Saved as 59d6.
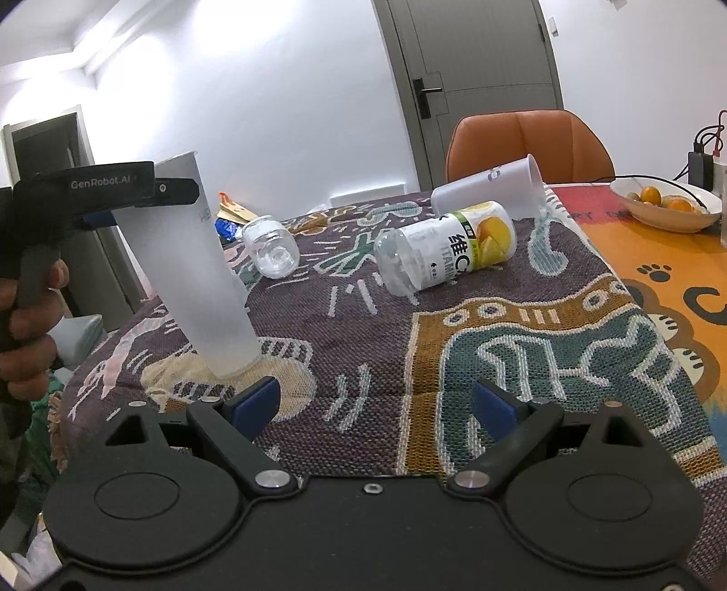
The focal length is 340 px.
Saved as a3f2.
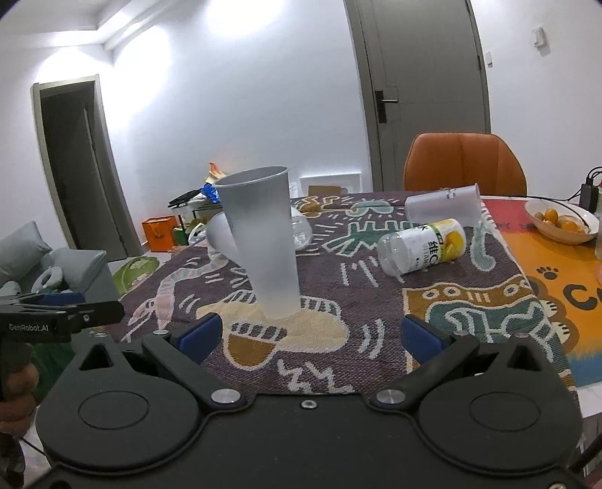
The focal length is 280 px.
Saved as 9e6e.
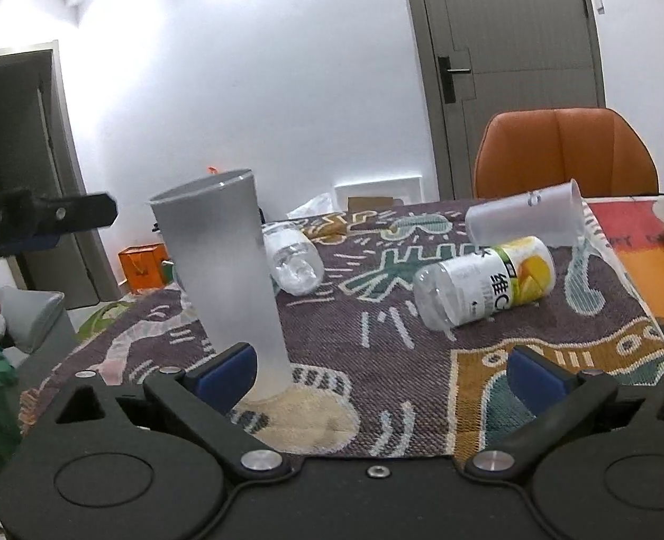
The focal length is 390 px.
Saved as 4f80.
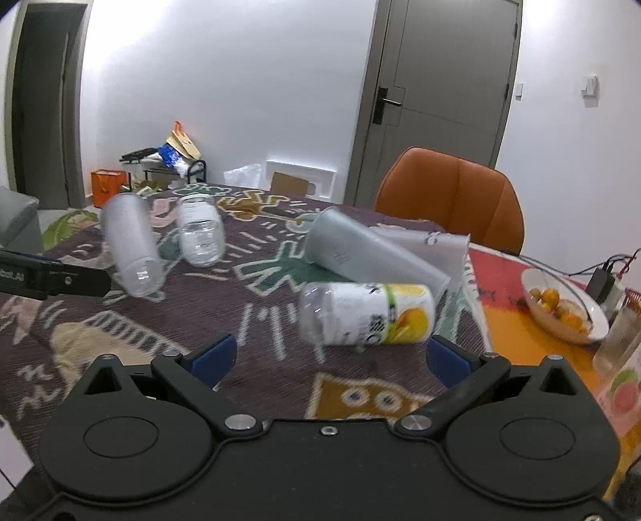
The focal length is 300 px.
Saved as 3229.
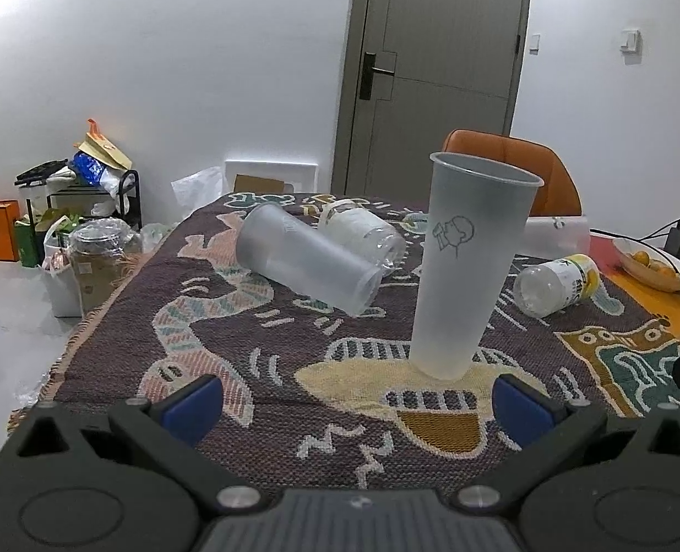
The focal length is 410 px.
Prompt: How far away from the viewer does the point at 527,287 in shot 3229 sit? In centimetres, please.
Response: ~43.7cm

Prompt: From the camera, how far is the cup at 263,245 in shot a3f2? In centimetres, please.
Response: ~29.8cm

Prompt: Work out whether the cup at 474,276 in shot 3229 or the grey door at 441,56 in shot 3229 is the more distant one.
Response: the grey door

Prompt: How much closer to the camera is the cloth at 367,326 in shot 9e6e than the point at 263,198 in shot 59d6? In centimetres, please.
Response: 163.0cm

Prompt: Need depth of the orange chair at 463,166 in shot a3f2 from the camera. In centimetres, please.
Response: ~87.9cm

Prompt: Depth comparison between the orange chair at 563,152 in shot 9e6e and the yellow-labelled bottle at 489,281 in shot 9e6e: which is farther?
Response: the orange chair

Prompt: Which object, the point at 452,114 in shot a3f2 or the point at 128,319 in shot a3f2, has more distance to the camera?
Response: the point at 452,114 in shot a3f2

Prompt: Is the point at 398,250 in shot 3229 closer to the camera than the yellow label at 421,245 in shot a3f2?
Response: no

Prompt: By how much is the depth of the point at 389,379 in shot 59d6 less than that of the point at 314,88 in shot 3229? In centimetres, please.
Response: 154.0cm

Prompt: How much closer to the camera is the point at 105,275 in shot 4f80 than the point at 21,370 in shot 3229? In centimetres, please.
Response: 102.7cm

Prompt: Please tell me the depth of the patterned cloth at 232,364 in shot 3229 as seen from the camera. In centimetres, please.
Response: ~32.2cm

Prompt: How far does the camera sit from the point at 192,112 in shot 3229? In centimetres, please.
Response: ~176.5cm

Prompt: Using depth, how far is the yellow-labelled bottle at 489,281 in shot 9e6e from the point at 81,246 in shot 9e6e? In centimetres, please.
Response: ~310.4cm

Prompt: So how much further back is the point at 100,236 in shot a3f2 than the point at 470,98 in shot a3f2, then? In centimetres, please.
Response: ~108.1cm

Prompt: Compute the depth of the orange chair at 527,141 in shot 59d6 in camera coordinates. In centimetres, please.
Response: ~78.5cm

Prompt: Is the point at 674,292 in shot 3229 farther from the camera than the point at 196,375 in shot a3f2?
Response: yes

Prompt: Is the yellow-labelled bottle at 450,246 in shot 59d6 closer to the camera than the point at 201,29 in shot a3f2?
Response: yes

